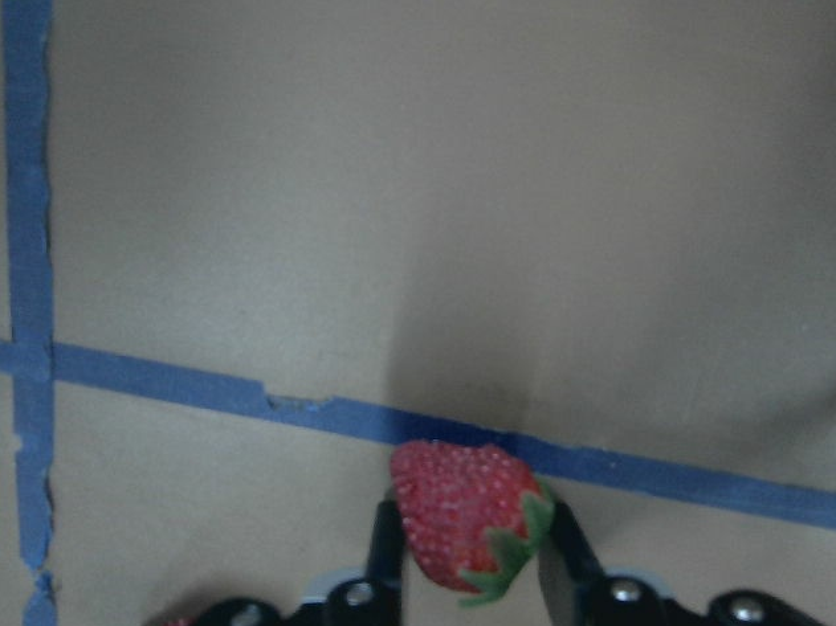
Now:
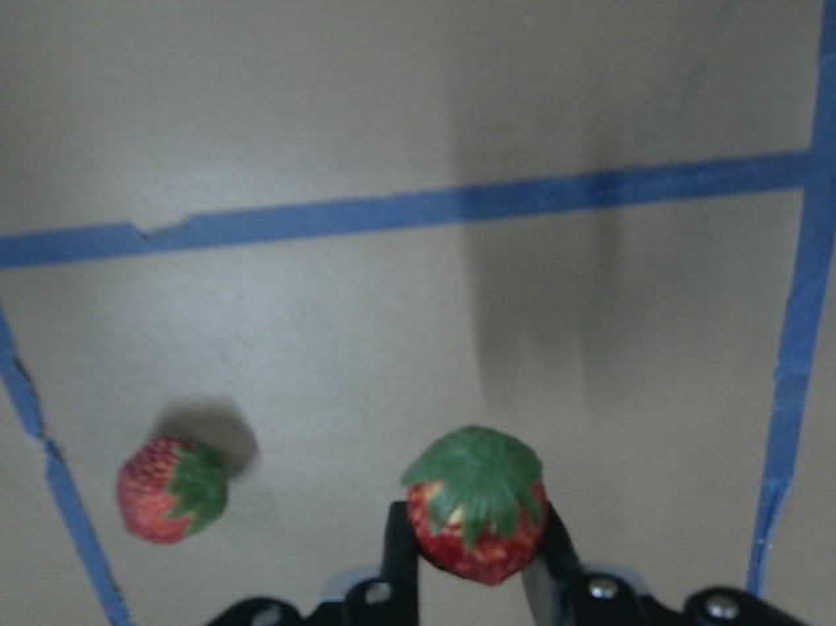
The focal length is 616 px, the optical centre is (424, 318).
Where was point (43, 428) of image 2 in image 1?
[45, 560]
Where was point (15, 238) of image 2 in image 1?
[107, 357]
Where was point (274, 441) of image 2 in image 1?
out of view
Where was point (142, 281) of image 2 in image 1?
[244, 446]
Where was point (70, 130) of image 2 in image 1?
[233, 267]
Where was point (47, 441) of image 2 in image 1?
[43, 574]
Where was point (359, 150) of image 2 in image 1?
[562, 391]
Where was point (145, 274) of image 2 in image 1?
[251, 440]
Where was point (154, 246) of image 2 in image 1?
[276, 415]
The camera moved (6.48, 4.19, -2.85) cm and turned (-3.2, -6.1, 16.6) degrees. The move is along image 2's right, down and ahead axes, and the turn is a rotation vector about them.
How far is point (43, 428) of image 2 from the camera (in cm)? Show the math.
Match in image 1: (45, 560)
Lens distortion: small
Corrected for the turn = (45, 560) rotated by (3.2, 6.1, -16.6) degrees = (209, 592)
Shift in x = 209 - 43 = 166 px
Pixels from centre = 209 - 424 = -215 px
Depth = (focal length * move right - pixels from centre * move ahead) / shift = (616 * 6.48 - (-215) * (-2.85)) / 166 = (3991.68 - 612.75) / 166 = 3378.93 / 166 = 20.4 cm
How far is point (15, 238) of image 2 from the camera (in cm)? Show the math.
Match in image 1: (107, 357)
Lens distortion: small
Corrected for the turn = (107, 357) rotated by (3.2, 6.1, -16.6) degrees = (204, 397)
Shift in x = 204 - 15 = 189 px
Pixels from centre = 204 - 424 = -220 px
Depth = (focal length * move right - pixels from centre * move ahead) / shift = (616 * 6.48 - (-220) * (-2.85)) / 189 = (3991.68 - 627) / 189 = 3364.68 / 189 = 17.8 cm
